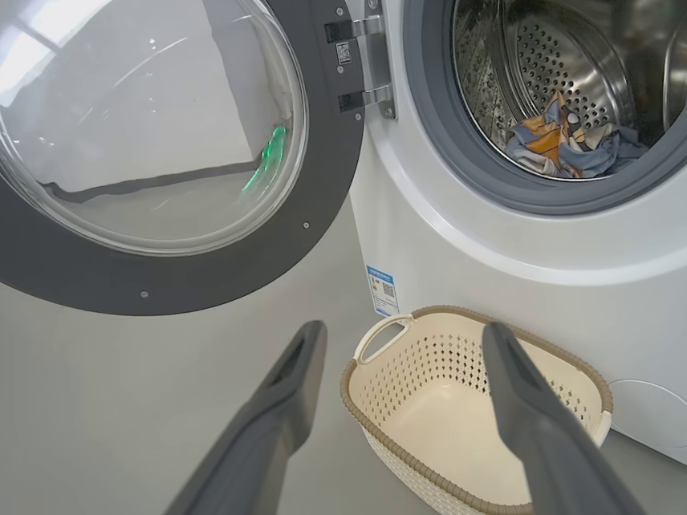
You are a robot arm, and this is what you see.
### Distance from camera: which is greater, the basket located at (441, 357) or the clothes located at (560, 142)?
basket

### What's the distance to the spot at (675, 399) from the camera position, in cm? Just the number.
36.8

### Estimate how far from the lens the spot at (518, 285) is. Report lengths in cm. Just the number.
46.0

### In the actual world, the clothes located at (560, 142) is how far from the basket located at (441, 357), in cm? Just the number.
34.2

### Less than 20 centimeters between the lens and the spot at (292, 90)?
No.

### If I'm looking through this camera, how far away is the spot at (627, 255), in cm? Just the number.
35.7

